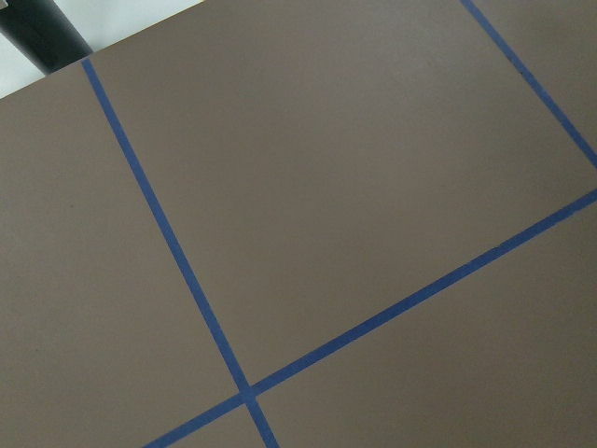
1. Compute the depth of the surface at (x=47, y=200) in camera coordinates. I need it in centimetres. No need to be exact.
I'd say 44 cm.
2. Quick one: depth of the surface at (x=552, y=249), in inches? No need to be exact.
The surface at (x=552, y=249) sits about 16 in away.
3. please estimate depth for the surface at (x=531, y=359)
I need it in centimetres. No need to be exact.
Somewhere near 38 cm.
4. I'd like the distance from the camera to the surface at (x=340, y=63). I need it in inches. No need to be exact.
Looks like 18 in.
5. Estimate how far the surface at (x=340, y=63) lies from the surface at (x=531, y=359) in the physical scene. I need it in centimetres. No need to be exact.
Around 34 cm.
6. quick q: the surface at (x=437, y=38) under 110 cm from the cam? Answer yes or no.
yes
